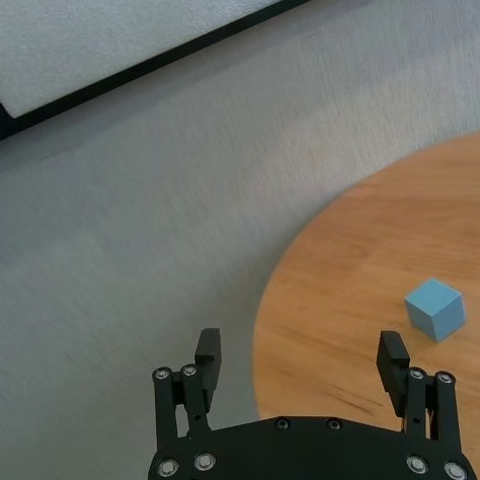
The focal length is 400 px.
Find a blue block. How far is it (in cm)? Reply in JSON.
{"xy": [435, 307], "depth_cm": 29.0}
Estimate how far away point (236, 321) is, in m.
0.582
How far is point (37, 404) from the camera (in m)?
0.519
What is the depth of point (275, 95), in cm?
48.3
